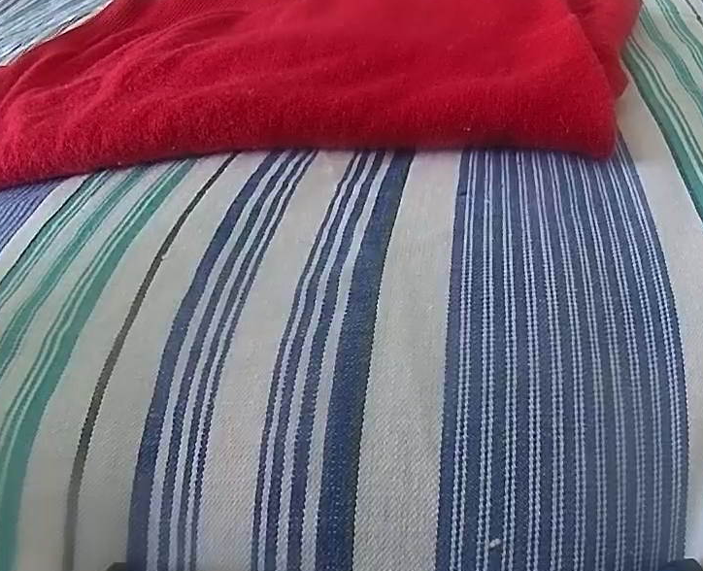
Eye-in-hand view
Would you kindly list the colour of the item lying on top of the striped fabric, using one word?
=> Red
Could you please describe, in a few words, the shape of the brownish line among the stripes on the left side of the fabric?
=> Long, thin and gently curved
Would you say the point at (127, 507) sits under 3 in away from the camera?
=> no
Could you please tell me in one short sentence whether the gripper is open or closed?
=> It appears to be open, as only dark tips show far apart at the bottom corners.
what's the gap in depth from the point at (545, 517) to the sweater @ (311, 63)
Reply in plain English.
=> 4.5 in.
